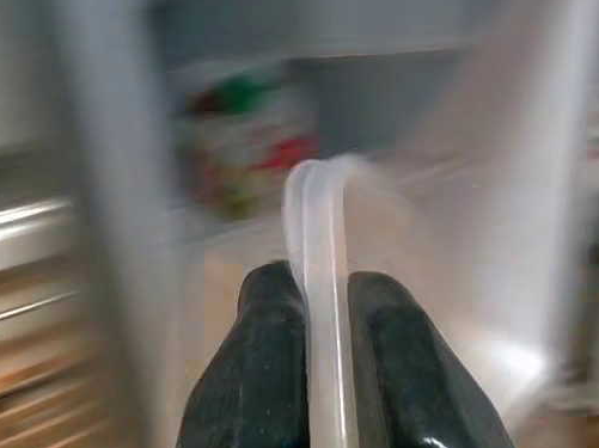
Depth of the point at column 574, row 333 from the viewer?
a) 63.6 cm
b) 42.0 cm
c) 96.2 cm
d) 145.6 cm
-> b
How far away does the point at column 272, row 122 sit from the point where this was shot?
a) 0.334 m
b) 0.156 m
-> a
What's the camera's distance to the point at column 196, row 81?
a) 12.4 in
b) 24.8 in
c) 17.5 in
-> a
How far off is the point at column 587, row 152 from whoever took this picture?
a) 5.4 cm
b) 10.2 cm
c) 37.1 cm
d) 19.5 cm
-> c
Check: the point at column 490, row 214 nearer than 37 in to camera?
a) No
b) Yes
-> b
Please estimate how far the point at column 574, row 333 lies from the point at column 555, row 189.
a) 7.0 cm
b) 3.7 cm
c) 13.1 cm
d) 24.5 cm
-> c
